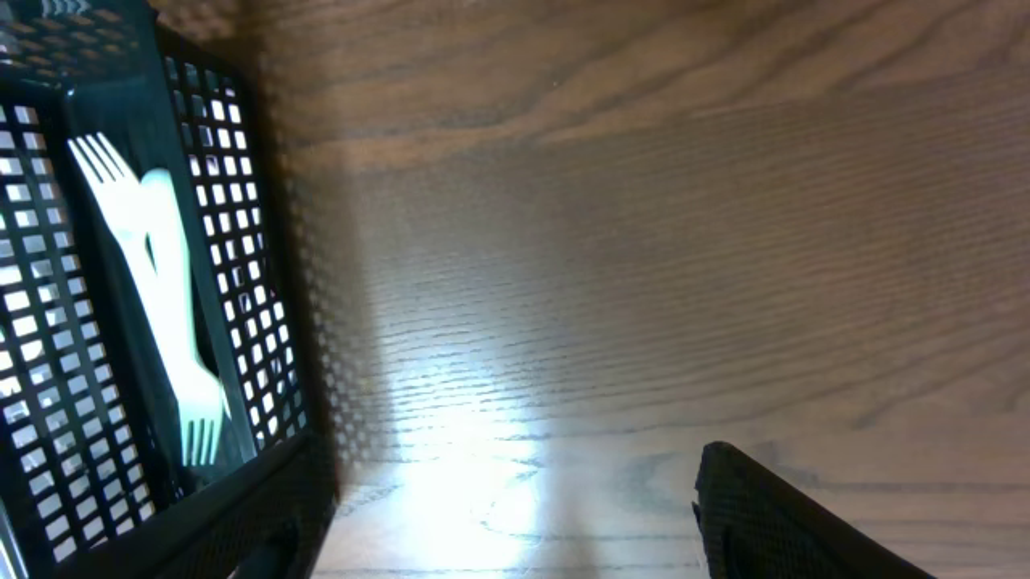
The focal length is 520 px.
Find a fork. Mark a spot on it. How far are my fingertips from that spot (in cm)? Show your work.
Where the fingertips would meet: at (509, 479), depth ≈ 9.5 cm
Fork: at (137, 203), depth ≈ 27.4 cm
Forward = object depth − fingertip depth = 27.4 − 9.5 = 17.9 cm
Right of the fingertips ≈ -19.7 cm
Down from the fingertips ≈ -7.9 cm
Total distance = √(forward² + right² + down²) = √(17.9² + (-19.7)² + (-7.9)²) = 27.8 cm
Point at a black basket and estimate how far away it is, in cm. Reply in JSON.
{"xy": [102, 74], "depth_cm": 25.7}
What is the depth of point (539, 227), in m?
0.274
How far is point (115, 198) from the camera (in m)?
0.274
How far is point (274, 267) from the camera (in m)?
0.272
